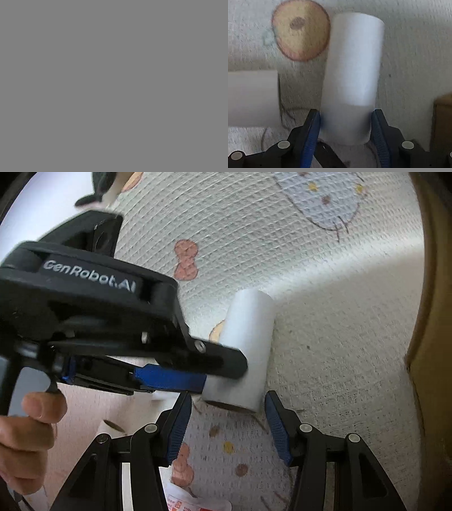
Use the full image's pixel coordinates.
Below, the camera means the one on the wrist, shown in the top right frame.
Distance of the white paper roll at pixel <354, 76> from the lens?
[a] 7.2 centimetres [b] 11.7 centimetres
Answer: b
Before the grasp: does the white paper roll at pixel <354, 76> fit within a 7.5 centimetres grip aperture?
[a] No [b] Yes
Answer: b
